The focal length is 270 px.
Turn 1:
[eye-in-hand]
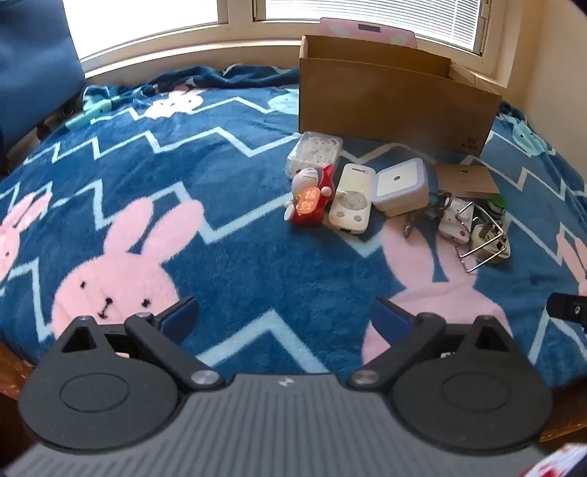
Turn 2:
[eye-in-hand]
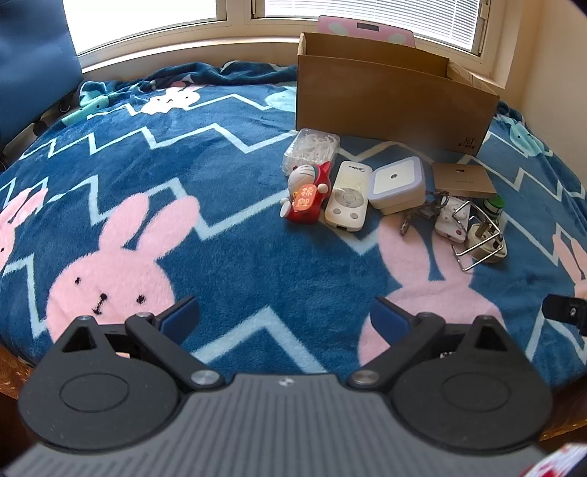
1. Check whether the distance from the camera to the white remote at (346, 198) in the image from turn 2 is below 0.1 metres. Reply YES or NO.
NO
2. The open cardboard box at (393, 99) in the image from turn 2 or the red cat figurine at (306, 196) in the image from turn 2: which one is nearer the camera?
Of the open cardboard box at (393, 99) in the image from turn 2 and the red cat figurine at (306, 196) in the image from turn 2, the camera is closer to the red cat figurine.
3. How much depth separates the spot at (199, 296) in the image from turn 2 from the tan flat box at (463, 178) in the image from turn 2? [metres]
Subtracting the depth of the spot at (199, 296) in the image from turn 2 from that of the tan flat box at (463, 178) in the image from turn 2 gives 0.085 metres.
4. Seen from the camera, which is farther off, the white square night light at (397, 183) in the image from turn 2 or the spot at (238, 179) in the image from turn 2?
Ranking the white square night light at (397, 183) in the image from turn 2 and the spot at (238, 179) in the image from turn 2 by depth, the farther comes out as the spot at (238, 179) in the image from turn 2.
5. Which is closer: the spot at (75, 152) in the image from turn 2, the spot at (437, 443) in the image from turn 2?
Of the spot at (75, 152) in the image from turn 2 and the spot at (437, 443) in the image from turn 2, the one in front from the camera's view is the spot at (437, 443) in the image from turn 2.
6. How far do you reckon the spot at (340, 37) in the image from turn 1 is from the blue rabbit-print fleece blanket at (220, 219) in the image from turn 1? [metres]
Straight-line distance, the spot at (340, 37) in the image from turn 1 to the blue rabbit-print fleece blanket at (220, 219) in the image from turn 1: 0.454 metres.
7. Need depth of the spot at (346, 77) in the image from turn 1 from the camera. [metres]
The spot at (346, 77) in the image from turn 1 sits 0.333 metres from the camera.
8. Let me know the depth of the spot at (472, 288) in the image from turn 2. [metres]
From where the picture was taken, the spot at (472, 288) in the image from turn 2 is about 0.224 metres away.
